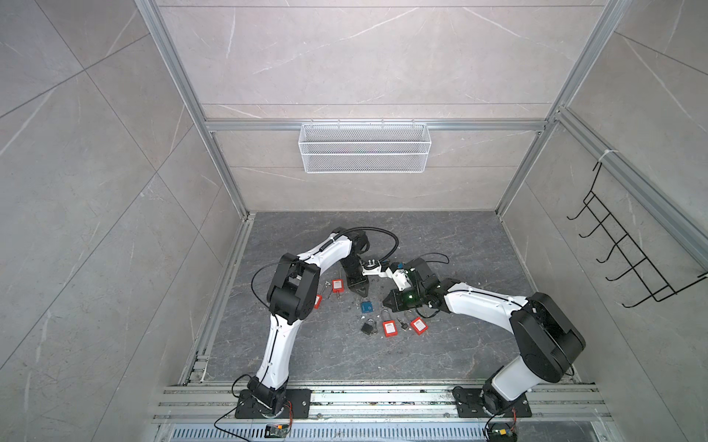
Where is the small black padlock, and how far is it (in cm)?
(367, 327), 89.2 cm
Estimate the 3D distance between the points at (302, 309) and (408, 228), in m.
0.714
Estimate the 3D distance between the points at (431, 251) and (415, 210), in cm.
24.6
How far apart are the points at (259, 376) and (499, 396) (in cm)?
57.8
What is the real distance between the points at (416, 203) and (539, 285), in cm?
58.6
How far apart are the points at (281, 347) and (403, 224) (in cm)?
75.2
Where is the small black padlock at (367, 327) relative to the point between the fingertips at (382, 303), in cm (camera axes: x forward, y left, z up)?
0.9, 4.9, -8.2
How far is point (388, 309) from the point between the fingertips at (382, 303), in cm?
6.2
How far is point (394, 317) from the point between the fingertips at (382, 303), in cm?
7.6
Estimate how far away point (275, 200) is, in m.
1.221
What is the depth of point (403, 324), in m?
0.901
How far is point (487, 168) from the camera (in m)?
1.105
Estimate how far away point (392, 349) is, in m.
0.853
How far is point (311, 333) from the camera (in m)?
0.883
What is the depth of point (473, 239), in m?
1.140
